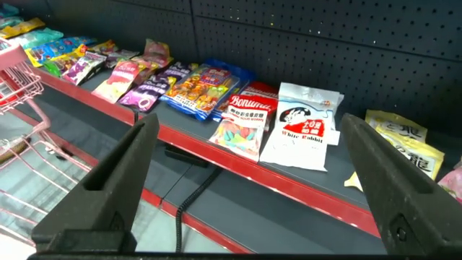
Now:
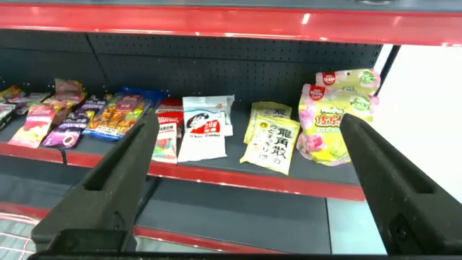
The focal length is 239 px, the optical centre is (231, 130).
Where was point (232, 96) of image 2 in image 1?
[342, 95]
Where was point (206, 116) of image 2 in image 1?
[307, 113]
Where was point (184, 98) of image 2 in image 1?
[282, 84]
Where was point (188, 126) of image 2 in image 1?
[282, 120]
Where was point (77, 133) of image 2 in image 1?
[154, 98]
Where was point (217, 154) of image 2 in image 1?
[314, 165]
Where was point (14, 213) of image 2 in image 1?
[83, 161]
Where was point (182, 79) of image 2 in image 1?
[283, 62]
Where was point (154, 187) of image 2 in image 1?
[213, 177]
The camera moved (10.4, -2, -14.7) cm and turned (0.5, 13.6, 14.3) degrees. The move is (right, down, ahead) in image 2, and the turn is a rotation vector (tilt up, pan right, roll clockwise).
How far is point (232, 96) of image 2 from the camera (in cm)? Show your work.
Match in image 1: (342, 95)
Lens distortion: small
Without the rotation = (342, 95) rotated by (-0.5, -13.6, -14.3) degrees = (269, 82)
Disparity in x = 269 - 232 = 37 px
Pixels from centre = 269 - 231 = 38 px
Depth = (focal length * move right - pixels from centre * move ahead) / disparity = (239 * 10.4 - 38 * (-14.7)) / 37 = (2485.6 - (-558.6)) / 37 = 3044.2 / 37 = 82.3 cm
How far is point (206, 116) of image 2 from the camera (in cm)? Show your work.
Match in image 1: (307, 113)
Lens distortion: small
Without the rotation = (307, 113) rotated by (-0.5, -13.6, -14.3) degrees = (242, 105)
Disparity in x = 242 - 206 = 36 px
Pixels from centre = 242 - 231 = 11 px
Depth = (focal length * move right - pixels from centre * move ahead) / disparity = (239 * 10.4 - 11 * (-14.7)) / 36 = (2485.6 - (-161.7)) / 36 = 2647.3 / 36 = 73.5 cm
